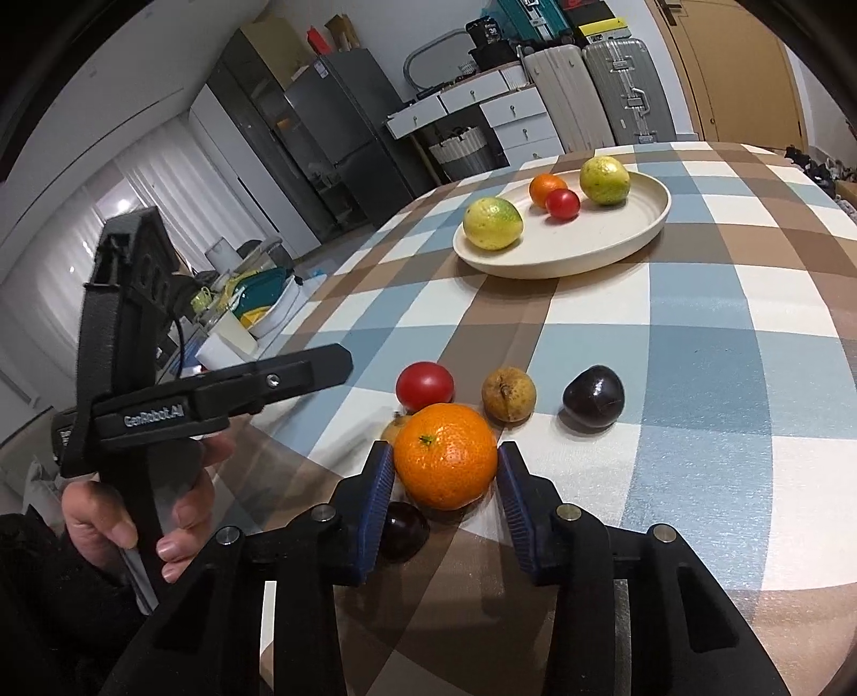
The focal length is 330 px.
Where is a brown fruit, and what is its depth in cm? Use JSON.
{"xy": [509, 394], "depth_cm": 13.2}
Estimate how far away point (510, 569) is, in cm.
10.1
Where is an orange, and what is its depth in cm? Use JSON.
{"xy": [446, 455], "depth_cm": 9.6}
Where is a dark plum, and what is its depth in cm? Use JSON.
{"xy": [594, 398], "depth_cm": 11.4}
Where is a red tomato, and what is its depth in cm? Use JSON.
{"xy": [425, 383], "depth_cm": 15.9}
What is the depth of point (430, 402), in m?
0.160
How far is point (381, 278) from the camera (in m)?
0.342
